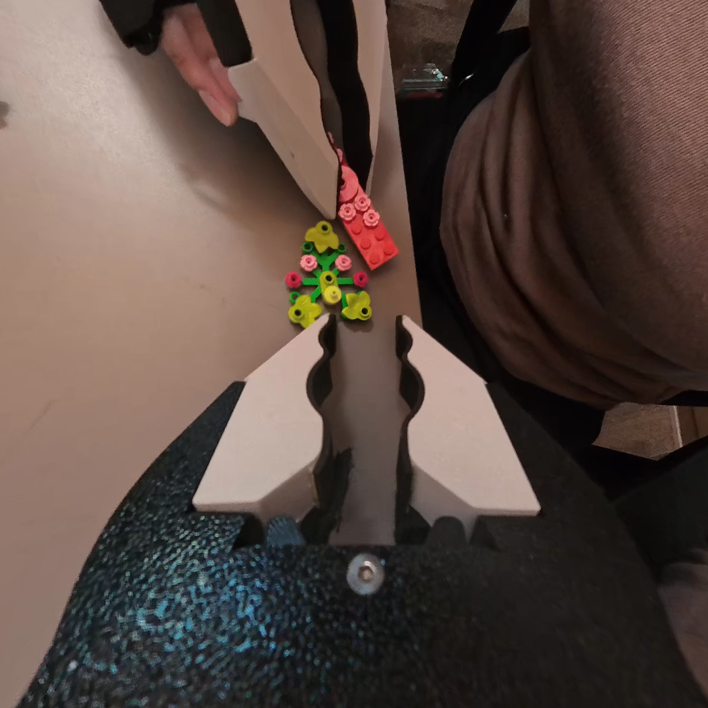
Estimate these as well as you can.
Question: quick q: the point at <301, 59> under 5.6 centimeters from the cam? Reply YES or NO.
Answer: NO

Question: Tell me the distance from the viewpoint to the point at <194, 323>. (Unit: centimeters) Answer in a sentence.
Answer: Measured from the camera, the point at <194, 323> is 14.0 centimeters away.

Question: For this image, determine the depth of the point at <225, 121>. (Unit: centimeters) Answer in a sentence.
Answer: Seen from the camera, the point at <225, 121> lies at a depth of 13.1 centimeters.

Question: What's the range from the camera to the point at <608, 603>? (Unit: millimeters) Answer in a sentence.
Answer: The estimated depth of the point at <608, 603> from the camera is 49 millimeters.

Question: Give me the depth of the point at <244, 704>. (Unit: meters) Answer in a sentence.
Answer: From the lens, the point at <244, 704> is about 0.039 meters away.

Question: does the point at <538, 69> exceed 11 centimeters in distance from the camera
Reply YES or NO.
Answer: YES

